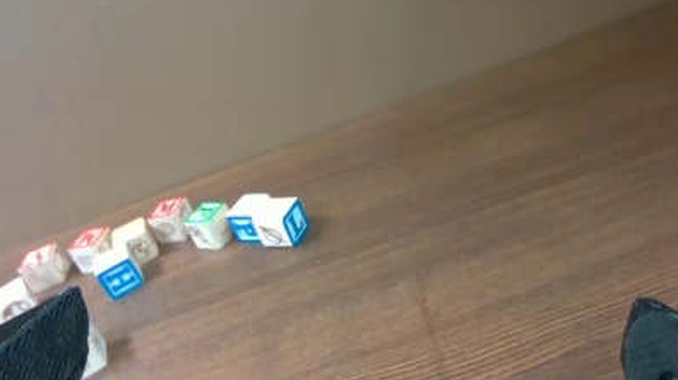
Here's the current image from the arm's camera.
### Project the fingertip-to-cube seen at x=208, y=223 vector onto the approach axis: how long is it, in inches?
12.9 in forward.

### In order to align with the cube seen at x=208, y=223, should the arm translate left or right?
Left for the cube seen at x=208, y=223.

